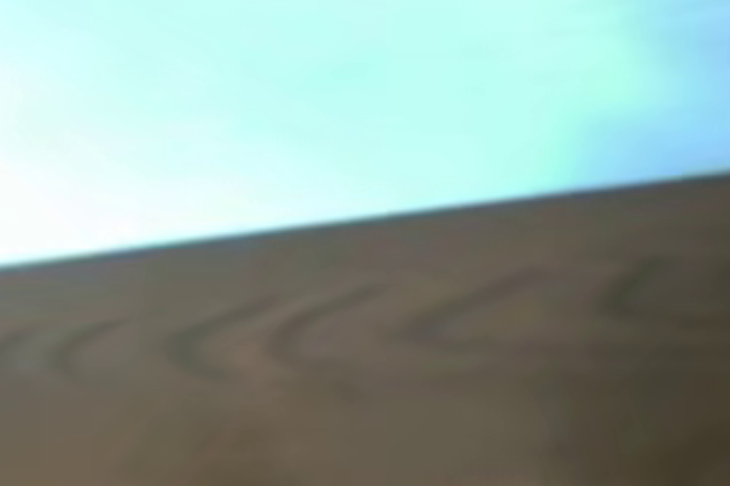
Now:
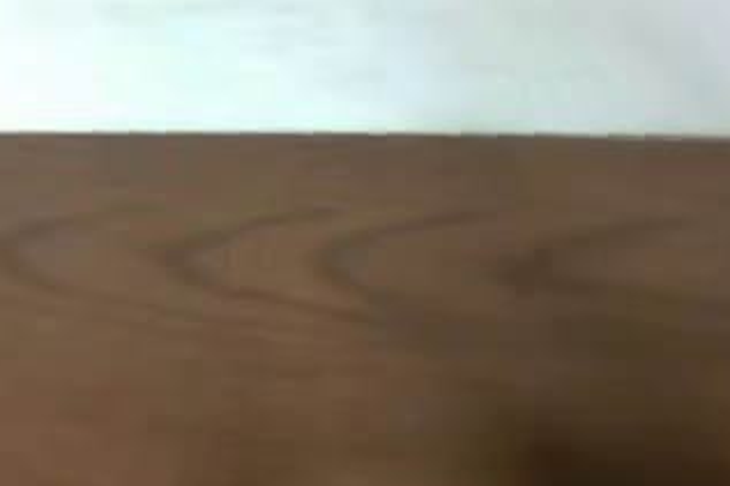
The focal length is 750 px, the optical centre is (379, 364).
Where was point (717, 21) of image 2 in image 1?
[527, 122]
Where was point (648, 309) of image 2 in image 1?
[507, 355]
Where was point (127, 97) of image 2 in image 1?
[132, 228]
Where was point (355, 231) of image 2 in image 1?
[298, 312]
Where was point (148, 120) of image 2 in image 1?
[151, 239]
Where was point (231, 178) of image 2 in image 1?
[212, 278]
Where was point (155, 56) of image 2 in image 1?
[140, 202]
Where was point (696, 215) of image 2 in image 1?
[554, 265]
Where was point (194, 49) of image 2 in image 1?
[163, 195]
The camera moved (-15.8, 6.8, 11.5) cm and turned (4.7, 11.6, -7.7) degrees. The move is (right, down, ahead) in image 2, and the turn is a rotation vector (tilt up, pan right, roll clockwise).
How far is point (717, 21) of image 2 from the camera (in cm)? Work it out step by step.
Match in image 1: (527, 122)
Lens distortion: small
With the camera's turn undone = (527, 122) rotated by (-4.7, -11.6, 7.7) degrees = (398, 204)
Disparity in x = 398 − 717 = -319 px
Pixels from centre = 398 − 379 = 19 px
Depth = (focal length × move right − pixels from centre × move ahead) ÷ disparity = (750 × (-15.8) − 19 × 11.5) ÷ (-319) = (-11850 − 218.5) ÷ (-319) = -12068.5 ÷ (-319) = 37.8 cm
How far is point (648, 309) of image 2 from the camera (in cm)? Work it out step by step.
Match in image 1: (507, 355)
Lens distortion: small
With the camera's turn undone = (507, 355) rotated by (-4.7, -11.6, 7.7) degrees = (350, 423)
Disparity in x = 350 − 648 = -298 px
Pixels from centre = 350 − 379 = -29 px
Depth = (focal length × move right − pixels from centre × move ahead) ÷ disparity = (750 × (-15.8) − (-29) × 11.5) ÷ (-298) = (-11850 − (-333.5)) ÷ (-298) = -11516.5 ÷ (-298) = 38.6 cm
